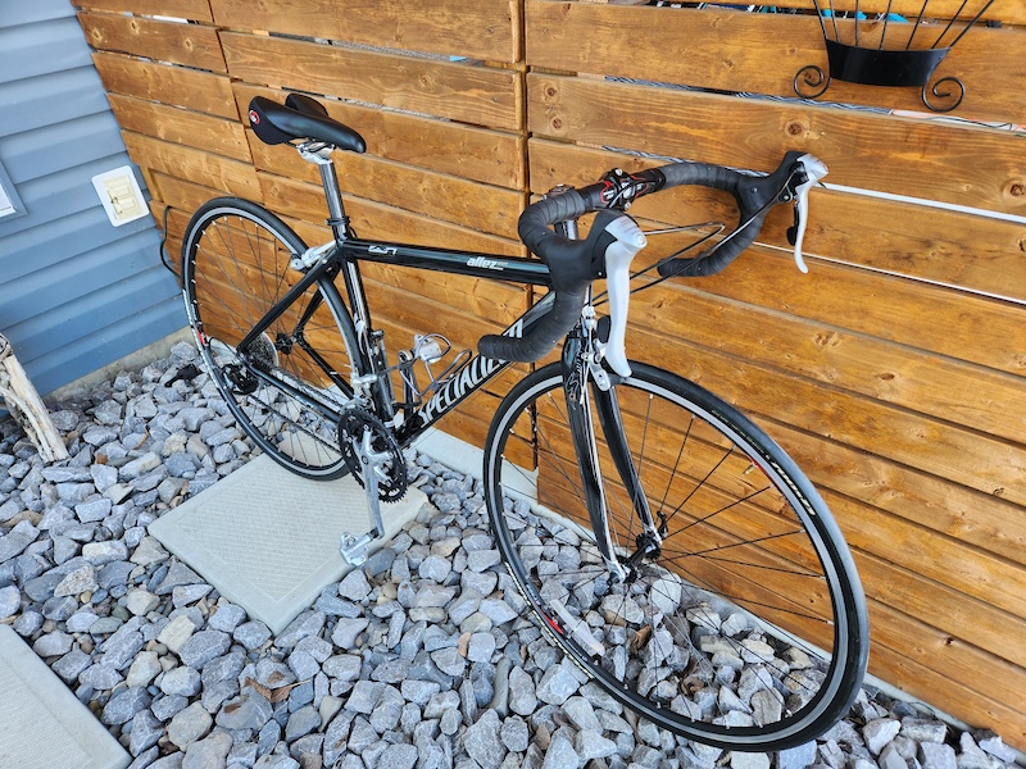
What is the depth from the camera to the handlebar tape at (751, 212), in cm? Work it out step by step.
Edges: (658, 171), (804, 172)
Real size across the view ≈ 20.6 cm
Size in pixels = √((804 − 658)² + (172 − 171)²) = 146 px
Focal length ≈ 680 px
Depth = focal length × real size / size in pixels = 680 × 20.6 / 146 = 95.9 cm
